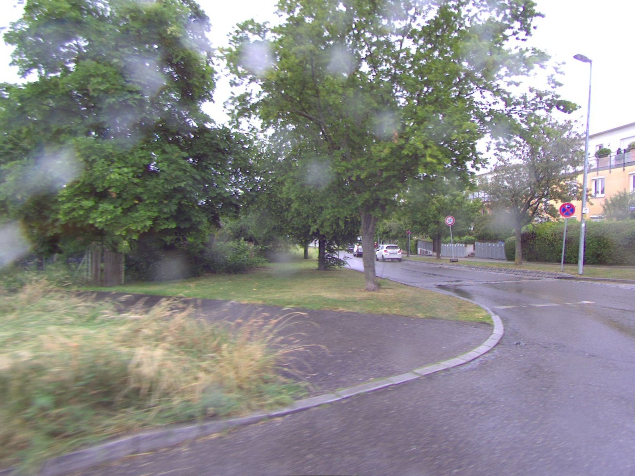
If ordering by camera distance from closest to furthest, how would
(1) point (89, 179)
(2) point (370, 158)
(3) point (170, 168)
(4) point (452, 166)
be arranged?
(4) point (452, 166) < (2) point (370, 158) < (1) point (89, 179) < (3) point (170, 168)

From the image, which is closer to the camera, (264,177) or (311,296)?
(311,296)

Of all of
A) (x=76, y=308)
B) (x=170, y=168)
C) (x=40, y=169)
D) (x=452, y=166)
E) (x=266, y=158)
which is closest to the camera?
(x=76, y=308)

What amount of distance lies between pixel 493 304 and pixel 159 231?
10.8 metres

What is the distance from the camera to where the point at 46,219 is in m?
12.3

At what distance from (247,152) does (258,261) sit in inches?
390

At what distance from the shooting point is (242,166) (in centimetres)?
1714

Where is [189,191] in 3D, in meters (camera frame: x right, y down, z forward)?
(-4.27, -1.48, 13.11)

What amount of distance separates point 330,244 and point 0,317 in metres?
14.7

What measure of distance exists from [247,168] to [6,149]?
30.6ft

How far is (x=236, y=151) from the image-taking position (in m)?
17.7

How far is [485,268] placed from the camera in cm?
2003

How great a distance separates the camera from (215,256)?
19.6 m

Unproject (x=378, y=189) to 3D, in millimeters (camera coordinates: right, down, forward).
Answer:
(1529, -1152, 9745)

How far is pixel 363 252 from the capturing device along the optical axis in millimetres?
11546

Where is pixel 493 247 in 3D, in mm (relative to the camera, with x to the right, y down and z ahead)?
(13764, 704, 30383)

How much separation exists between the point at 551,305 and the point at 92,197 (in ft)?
43.2

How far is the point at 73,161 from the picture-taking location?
39.2 feet

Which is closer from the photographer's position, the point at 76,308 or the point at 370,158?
the point at 76,308

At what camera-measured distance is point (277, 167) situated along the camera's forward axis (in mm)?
16725

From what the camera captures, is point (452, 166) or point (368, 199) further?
point (368, 199)

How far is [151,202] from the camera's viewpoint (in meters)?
12.6

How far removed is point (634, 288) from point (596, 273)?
10.6 feet
